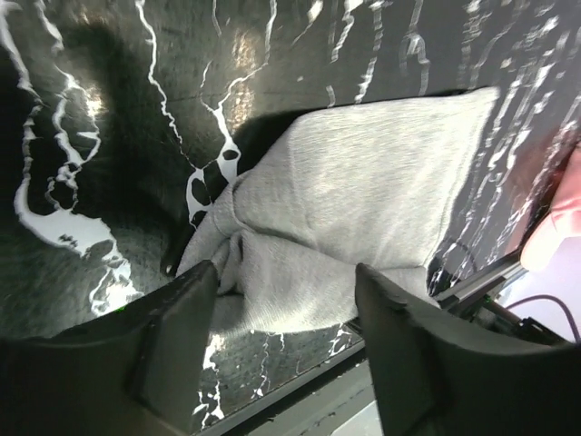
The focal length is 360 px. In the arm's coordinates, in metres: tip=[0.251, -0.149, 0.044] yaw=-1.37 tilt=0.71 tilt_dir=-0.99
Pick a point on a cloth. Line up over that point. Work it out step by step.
Cloth: at (359, 183)
Spot straight below the gripper: (259, 242)
Gap right in the picture: about 0.078 m
Gap up in the picture: about 0.001 m
Picture right, in the arm's axes = (cos(yaw), sin(yaw)) = (cos(-1.37), sin(-1.37)) = (0.199, -0.980)
Picture up, in the arm's axes = (-sin(yaw), cos(yaw)) = (0.980, 0.199)
Move = gap right * picture right + gap up * picture up = 0.078 * (0.199, -0.980) + 0.001 * (0.980, 0.199) = (0.017, -0.076) m
Goal = tip + move = (0.251, -0.149) + (0.017, -0.076) = (0.268, -0.225) m
Length of the move = sqrt(0.017^2 + (-0.076)^2) = 0.078 m
Lined up before the move (within 0.02 m)? 0.078 >= 0.02, so no
